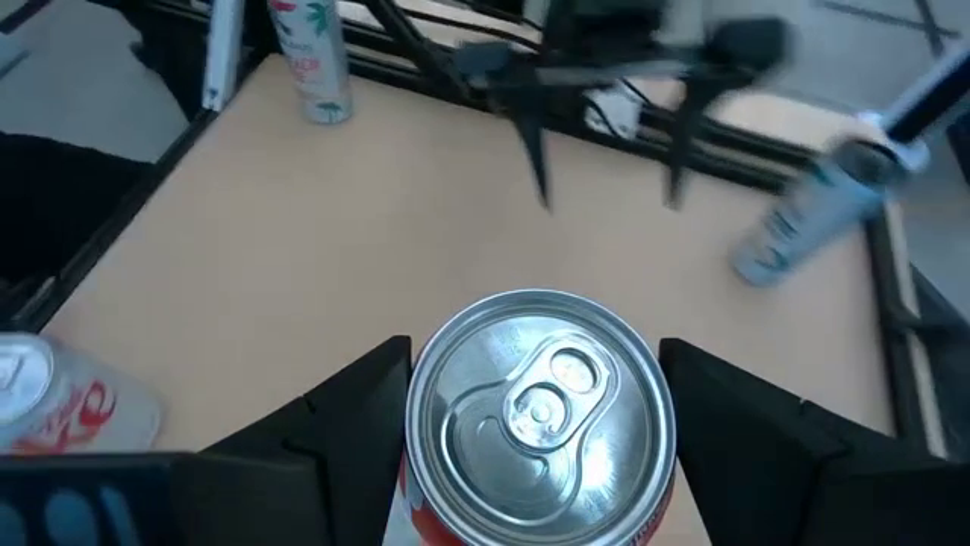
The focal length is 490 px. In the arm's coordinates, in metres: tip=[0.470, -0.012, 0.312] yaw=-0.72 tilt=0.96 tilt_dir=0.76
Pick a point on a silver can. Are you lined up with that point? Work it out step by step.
Silver can: at (540, 422)
Spot straight below the gripper: (539, 360)
Offset right in the image ≈ -0.003 m
Offset up in the image ≈ -0.017 m
Image right, in the arm's axes = (cos(yaw), sin(yaw)) = (cos(-0.72), sin(-0.72)) = (0.752, -0.659)
Image up, in the arm's axes = (-sin(yaw), cos(yaw)) = (0.659, 0.752)
Move = offset right × image right + offset up × image up = -0.003 × (0.752, -0.659) + (-0.017) × (0.659, 0.752) = (-0.013, -0.011) m
Goal = tip + move = (0.470, -0.012) + (-0.013, -0.011) = (0.457, -0.023) m
Distance to move = √((-0.013)² + (-0.011)²) = 0.017 m
Lined up (within 0.02 m)? 0.017 < 0.02, so yes
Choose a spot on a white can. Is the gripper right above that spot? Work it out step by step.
White can: at (308, 25)
Spot straight below the gripper: (539, 360)
Offset right in the image ≈ -0.159 m
Offset up in the image ≈ 0.385 m
Image right, in the arm's axes = (cos(yaw), sin(yaw)) = (cos(-0.72), sin(-0.72)) = (0.752, -0.659)
Image up, in the arm's axes = (-sin(yaw), cos(yaw)) = (0.659, 0.752)
Move = offset right × image right + offset up × image up = -0.159 × (0.752, -0.659) + 0.385 × (0.659, 0.752) = (0.134, 0.394) m
Goal = tip + move = (0.470, -0.012) + (0.134, 0.394) = (0.604, 0.382) m
Distance to move = √(0.134² + 0.394²) = 0.416 m
Lined up (within 0.02 m)? 0.416 ≥ 0.02, so no
